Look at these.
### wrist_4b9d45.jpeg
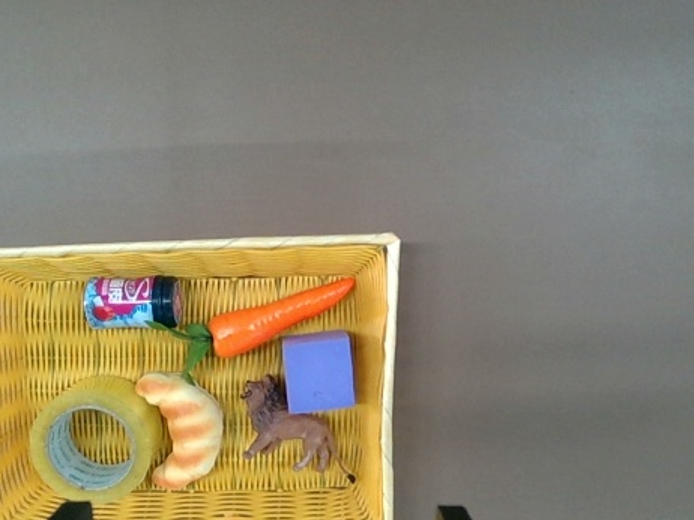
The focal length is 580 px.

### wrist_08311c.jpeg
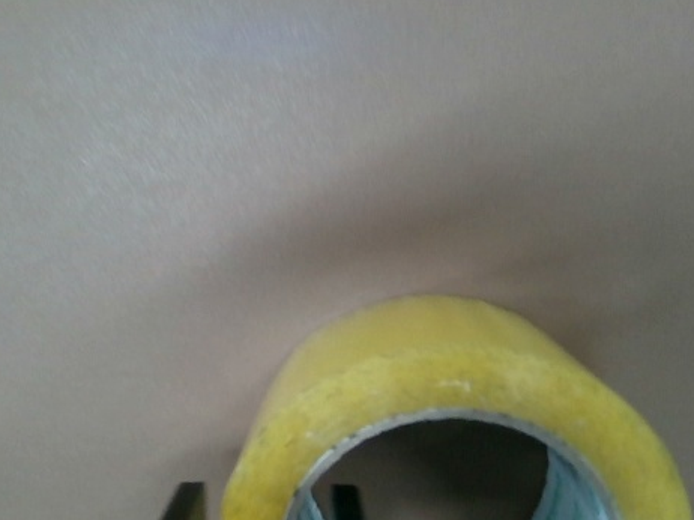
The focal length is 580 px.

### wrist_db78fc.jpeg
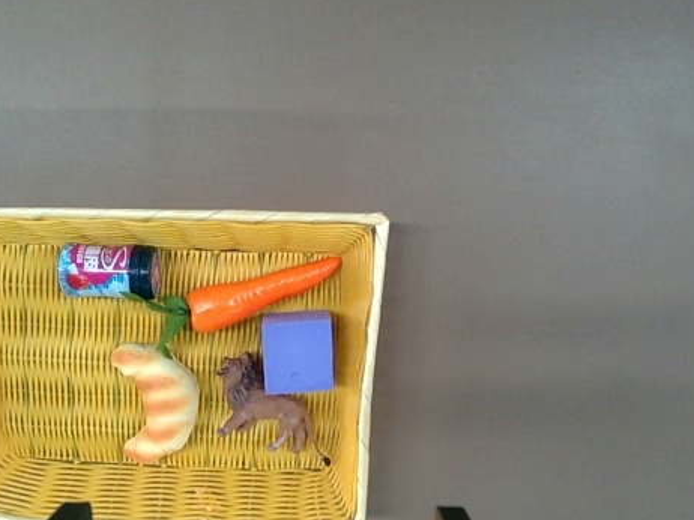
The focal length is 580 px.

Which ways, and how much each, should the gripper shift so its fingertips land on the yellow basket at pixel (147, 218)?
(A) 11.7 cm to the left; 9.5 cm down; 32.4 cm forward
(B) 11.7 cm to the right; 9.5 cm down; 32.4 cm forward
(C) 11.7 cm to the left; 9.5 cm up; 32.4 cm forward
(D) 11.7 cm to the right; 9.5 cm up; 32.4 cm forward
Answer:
(C) 11.7 cm to the left; 9.5 cm up; 32.4 cm forward
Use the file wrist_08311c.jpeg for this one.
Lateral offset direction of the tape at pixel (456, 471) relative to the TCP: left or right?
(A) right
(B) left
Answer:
(A) right
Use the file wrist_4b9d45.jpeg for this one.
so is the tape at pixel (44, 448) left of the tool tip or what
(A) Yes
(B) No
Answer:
(A) Yes
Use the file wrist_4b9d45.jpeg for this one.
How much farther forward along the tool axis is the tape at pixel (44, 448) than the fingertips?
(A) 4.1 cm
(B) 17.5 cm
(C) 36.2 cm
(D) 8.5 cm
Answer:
(C) 36.2 cm
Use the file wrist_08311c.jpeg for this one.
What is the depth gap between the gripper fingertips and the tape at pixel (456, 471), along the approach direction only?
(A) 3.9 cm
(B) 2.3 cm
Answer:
(B) 2.3 cm
